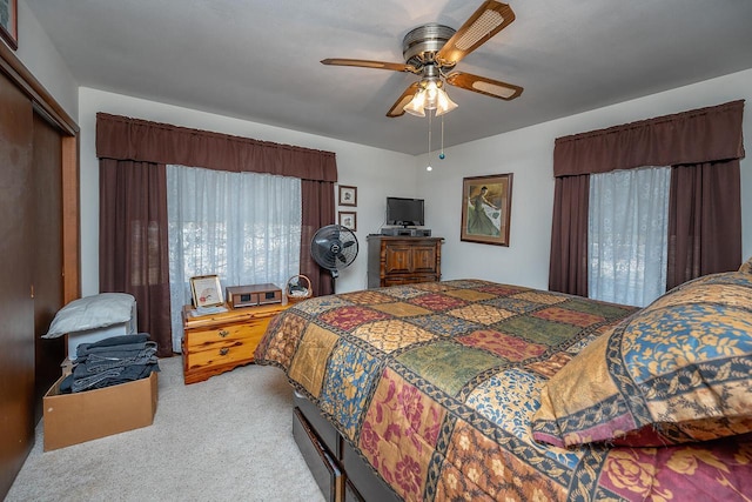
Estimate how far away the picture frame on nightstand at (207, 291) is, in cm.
281.8
